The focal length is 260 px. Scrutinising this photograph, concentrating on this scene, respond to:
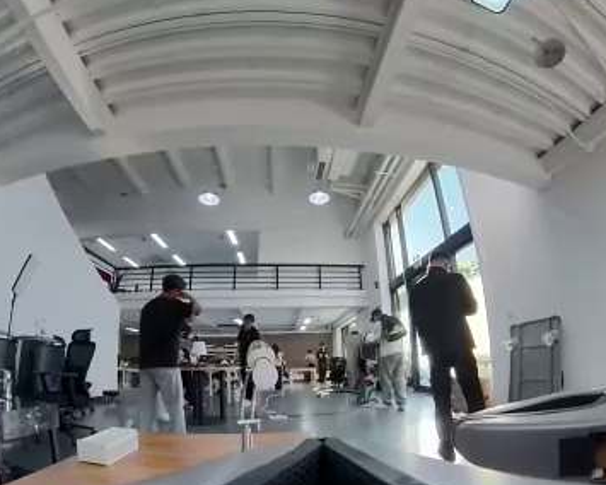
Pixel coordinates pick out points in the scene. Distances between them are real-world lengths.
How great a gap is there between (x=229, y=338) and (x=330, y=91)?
6668mm

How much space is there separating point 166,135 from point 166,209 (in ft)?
21.649

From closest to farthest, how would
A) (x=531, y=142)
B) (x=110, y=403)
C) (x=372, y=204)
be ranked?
1. (x=531, y=142)
2. (x=110, y=403)
3. (x=372, y=204)

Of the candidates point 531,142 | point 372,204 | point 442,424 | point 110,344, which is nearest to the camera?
point 442,424

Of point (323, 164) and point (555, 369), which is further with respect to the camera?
point (323, 164)

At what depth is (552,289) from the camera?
73.13 inches

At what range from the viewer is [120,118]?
1756 millimetres

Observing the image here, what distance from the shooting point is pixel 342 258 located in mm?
7488

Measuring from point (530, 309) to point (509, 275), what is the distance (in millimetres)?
499

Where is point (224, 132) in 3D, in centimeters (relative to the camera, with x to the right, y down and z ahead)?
(-54.2, -78.5, 180.5)

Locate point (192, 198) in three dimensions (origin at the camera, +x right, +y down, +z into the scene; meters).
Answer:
(-3.315, -1.401, 7.719)

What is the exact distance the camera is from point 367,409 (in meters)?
3.439

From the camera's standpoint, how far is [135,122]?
1741 mm

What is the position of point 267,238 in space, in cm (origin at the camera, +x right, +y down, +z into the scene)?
(-102.9, -13.7, 752.8)

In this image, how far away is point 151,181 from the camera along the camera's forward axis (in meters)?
7.306

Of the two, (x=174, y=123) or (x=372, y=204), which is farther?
(x=372, y=204)

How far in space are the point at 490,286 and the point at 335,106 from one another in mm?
2666

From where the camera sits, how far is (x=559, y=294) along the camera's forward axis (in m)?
1.765

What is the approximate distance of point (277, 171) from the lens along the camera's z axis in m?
7.081

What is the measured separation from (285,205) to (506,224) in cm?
604.7

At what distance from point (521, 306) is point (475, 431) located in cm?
311.0

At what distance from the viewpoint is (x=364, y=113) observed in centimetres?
176.2

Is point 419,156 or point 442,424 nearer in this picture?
point 442,424
